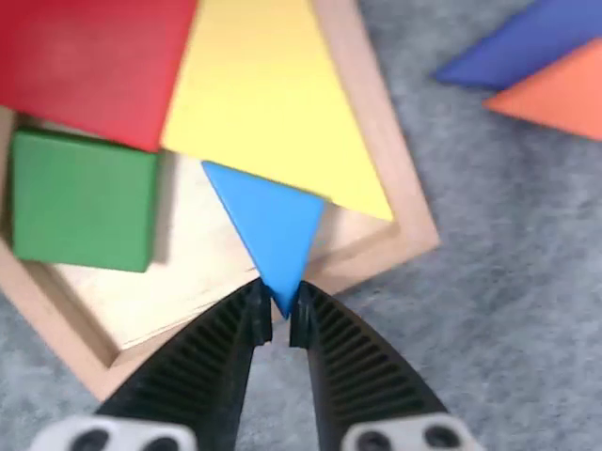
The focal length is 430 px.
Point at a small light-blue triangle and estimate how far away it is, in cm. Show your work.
Pixel: (274, 226)
Edges: (242, 241), (322, 199)
Apparent size = √((322 - 242)² + (241 - 199)²) = 90 px
Actual size ≈ 2.7 cm
Depth = focal length × actual size / apparent size = 430 × 2.7 / 90 = 12.9 cm
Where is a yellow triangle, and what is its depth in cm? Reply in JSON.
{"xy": [274, 104], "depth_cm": 12.4}
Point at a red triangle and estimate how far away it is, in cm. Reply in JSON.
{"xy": [95, 56], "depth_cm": 11.5}
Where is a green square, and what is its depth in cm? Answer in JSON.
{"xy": [86, 197], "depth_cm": 12.6}
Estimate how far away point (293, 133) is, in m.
0.128
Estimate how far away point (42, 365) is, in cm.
14.7
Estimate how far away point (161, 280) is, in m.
0.144
